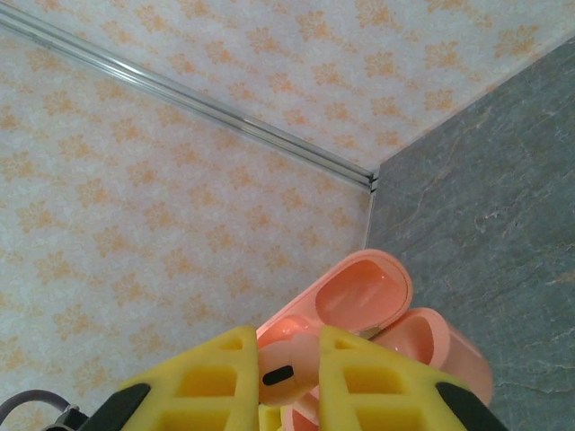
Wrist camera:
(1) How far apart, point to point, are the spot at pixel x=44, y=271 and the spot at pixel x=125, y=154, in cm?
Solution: 24.9 cm
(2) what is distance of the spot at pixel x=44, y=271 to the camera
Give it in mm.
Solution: 573 mm
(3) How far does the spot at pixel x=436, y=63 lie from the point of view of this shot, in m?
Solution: 0.539 m
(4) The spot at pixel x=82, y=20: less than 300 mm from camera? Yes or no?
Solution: No
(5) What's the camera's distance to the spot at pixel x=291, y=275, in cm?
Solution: 73.9 cm
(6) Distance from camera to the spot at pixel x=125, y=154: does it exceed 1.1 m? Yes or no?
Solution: No
